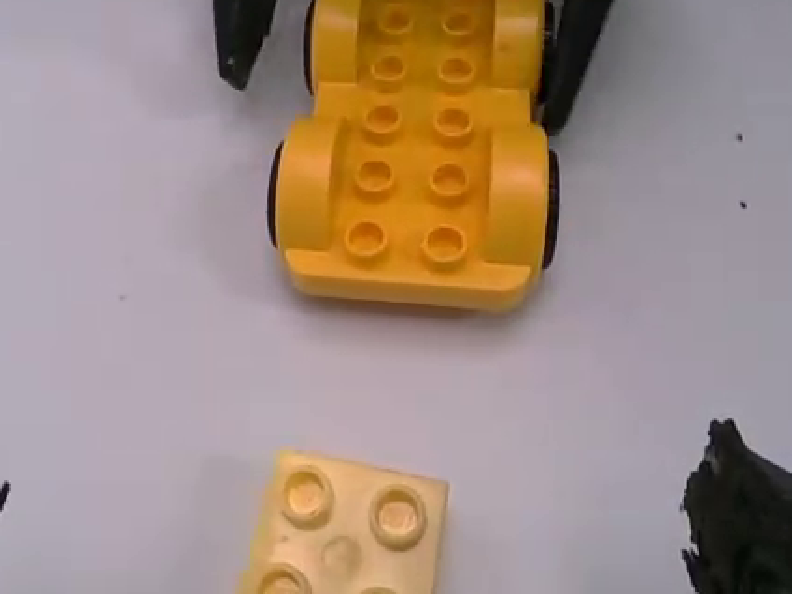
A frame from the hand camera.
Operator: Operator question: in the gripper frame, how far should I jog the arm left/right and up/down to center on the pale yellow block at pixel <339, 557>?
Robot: Move 0.2 centimeters right and 3.3 centimeters down.
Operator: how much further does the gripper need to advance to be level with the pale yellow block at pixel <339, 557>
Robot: Looks like 1.5 centimeters.
